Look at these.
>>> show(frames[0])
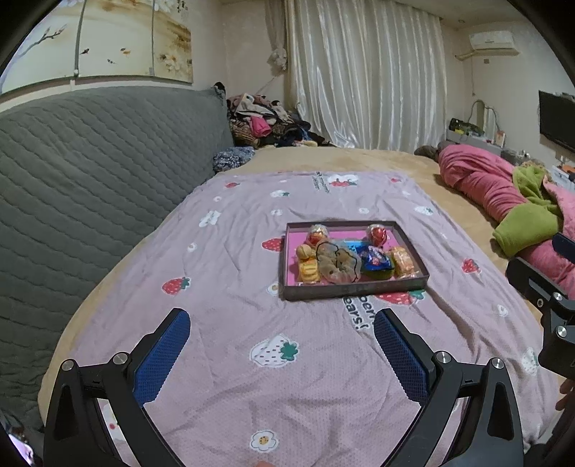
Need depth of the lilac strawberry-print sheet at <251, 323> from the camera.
It's roughly 37 cm from the lens.
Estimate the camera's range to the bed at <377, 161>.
Approximately 122 cm.
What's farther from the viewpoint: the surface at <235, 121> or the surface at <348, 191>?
The surface at <235, 121>, by depth.
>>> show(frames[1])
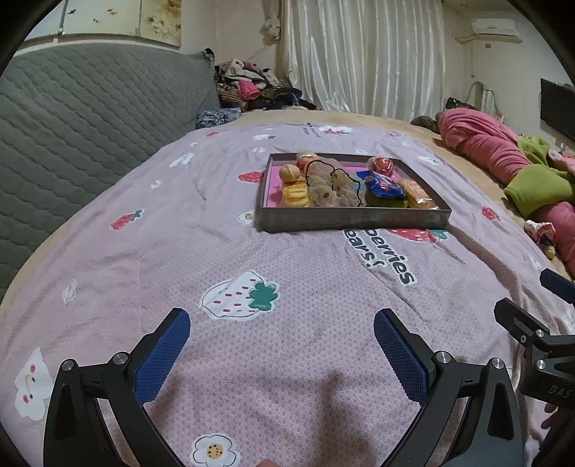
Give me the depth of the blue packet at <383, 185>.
31 cm or so.
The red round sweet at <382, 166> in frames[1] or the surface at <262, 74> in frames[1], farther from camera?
The surface at <262, 74> in frames[1], I'd say.
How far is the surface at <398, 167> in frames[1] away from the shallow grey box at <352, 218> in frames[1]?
About 28 cm, straight-line.
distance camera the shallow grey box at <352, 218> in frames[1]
It's roughly 29 cm from the lens.
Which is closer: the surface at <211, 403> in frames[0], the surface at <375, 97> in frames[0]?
The surface at <211, 403> in frames[0] is nearer the lens.
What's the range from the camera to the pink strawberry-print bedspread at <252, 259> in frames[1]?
25 cm from the camera.
